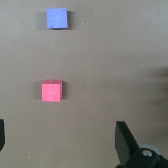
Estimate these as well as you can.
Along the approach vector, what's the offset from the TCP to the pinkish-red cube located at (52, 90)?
0.440 m
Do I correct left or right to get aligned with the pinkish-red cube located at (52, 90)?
Left
